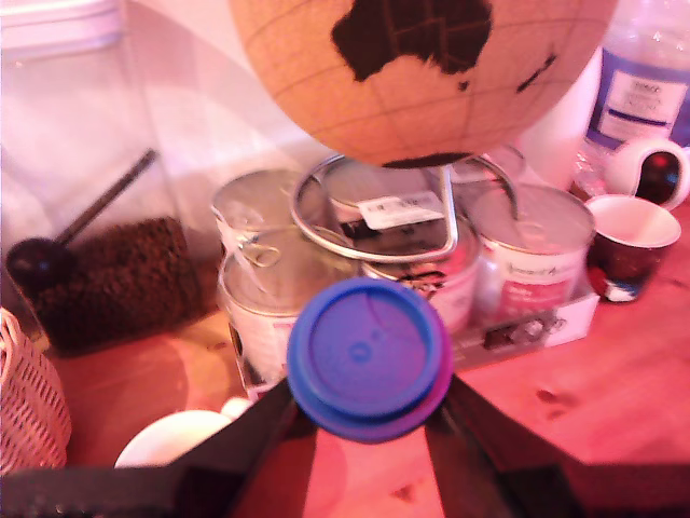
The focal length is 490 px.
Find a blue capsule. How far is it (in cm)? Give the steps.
Position in the image: (369, 357)
Endpoints: (332, 433), (405, 288)
Apparent size = sqrt((405 - 332)**2 + (433 - 288)**2) = 162 px
Physical size ~ 3.1 cm
Distance from the camera = focal length * physical size / apparent size = 490 * 3.1 / 162 = 9.4 cm
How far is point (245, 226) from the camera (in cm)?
40.0
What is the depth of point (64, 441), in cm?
35.4
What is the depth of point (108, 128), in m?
0.45
